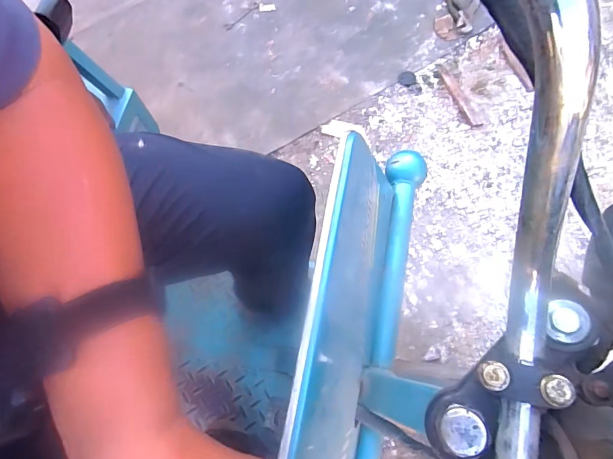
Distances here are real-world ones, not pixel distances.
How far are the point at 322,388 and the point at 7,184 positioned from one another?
0.801 ft

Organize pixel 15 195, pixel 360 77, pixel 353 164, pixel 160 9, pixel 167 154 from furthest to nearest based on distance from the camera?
pixel 160 9, pixel 360 77, pixel 167 154, pixel 353 164, pixel 15 195

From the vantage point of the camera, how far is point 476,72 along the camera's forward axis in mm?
1261

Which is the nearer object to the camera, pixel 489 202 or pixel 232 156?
pixel 232 156

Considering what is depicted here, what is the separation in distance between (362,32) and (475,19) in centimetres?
38.2

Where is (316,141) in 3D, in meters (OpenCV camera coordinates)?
(0.033, -0.275, 1.202)

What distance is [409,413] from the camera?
409 mm

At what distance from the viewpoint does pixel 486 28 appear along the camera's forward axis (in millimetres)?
1295

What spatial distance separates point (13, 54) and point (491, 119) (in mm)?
1268

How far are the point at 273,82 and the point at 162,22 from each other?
1.636 feet

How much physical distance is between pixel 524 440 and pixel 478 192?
1.020 m

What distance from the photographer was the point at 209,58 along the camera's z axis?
129.9 centimetres

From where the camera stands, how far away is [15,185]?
193 mm

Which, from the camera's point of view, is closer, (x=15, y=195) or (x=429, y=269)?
(x=15, y=195)

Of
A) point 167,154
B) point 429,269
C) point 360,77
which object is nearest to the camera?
point 167,154

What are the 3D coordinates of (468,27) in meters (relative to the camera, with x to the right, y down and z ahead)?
(0.544, -0.677, 1.286)

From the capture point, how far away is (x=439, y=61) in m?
1.275

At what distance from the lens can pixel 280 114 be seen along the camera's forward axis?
1234mm

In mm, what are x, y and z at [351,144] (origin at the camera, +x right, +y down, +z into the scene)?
(38, -73, 328)

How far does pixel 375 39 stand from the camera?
1292mm

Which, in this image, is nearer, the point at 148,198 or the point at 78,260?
the point at 78,260

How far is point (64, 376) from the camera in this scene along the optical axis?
0.586 ft

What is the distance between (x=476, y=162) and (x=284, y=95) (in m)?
0.638
